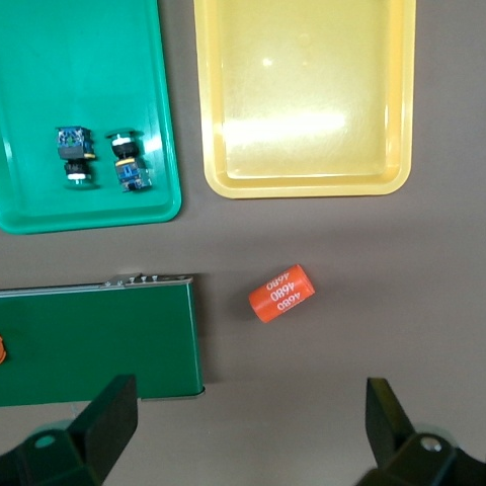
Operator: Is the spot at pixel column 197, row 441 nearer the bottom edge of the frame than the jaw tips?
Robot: Yes.
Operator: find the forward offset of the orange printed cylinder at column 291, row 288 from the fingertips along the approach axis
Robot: I'd say 0.352 meters.
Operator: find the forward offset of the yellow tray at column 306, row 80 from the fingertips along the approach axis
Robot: I'd say 0.368 meters.
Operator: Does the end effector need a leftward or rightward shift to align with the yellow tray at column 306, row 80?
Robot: Right, judging by the image.
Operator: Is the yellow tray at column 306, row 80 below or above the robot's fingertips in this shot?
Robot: The yellow tray at column 306, row 80 appears above the robot's fingertips in the shot.
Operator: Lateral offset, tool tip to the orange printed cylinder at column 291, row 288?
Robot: 0.027 meters to the right to line up with the orange printed cylinder at column 291, row 288.
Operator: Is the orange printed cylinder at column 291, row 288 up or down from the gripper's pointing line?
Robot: To aim directly at the orange printed cylinder at column 291, row 288, the end effector must shift, in its own frame, down.
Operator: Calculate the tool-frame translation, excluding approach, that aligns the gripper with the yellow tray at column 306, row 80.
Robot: The sideways and vertical offset from the gripper's axis to the yellow tray at column 306, row 80 is 0.047 meters to the right and 0.230 meters up.
